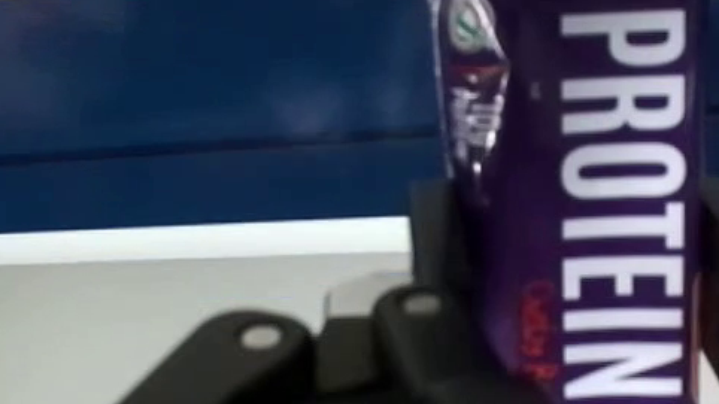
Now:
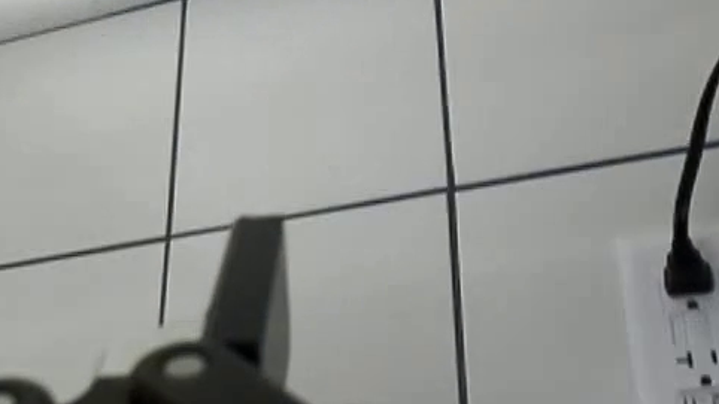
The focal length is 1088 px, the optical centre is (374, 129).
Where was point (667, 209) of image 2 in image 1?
out of view
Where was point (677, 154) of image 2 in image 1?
out of view
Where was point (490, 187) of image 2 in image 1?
out of view
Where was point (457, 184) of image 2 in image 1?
out of view
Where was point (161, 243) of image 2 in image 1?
out of view
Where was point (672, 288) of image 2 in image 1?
out of view
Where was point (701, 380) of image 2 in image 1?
out of view
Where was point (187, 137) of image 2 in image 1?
out of view
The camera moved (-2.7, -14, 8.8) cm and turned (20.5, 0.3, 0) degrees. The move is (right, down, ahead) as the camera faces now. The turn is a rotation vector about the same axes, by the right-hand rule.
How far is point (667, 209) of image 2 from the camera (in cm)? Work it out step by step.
In image 1: out of view, so can't triangulate
Depth by eye ~ 63.8 cm
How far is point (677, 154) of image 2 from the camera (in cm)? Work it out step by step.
In image 1: out of view, so can't triangulate
Depth by eye ~ 65.3 cm
